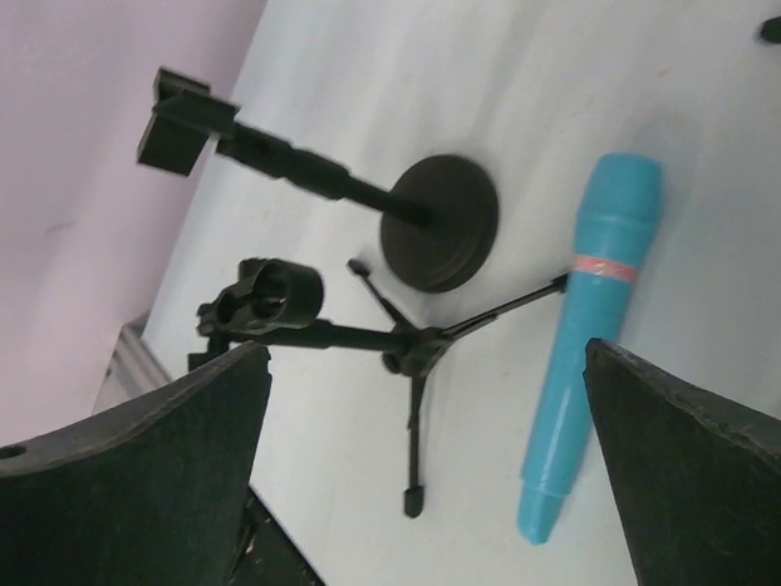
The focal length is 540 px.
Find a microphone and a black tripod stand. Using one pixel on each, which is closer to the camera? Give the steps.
Microphone: pixel (618, 216), depth ≈ 29.8 cm
Black tripod stand: pixel (263, 310), depth ≈ 23.8 cm
Compare the depths: 23.8 < 29.8
Answer: black tripod stand
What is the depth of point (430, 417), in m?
0.408
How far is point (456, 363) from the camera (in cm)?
40.0
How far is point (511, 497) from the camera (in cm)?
35.6
